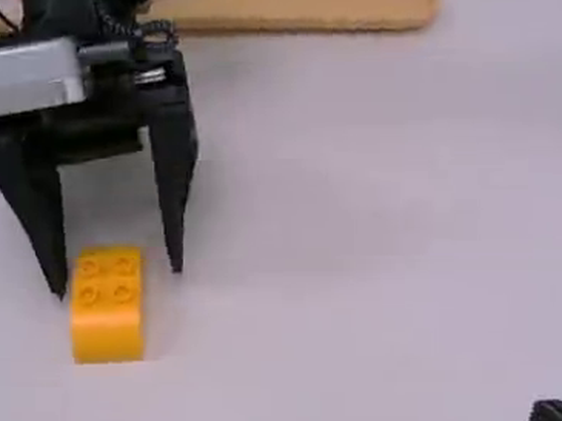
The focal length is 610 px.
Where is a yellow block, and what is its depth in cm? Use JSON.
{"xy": [107, 287], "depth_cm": 28.5}
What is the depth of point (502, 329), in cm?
30.1
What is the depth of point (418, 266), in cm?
32.3
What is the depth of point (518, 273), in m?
0.322
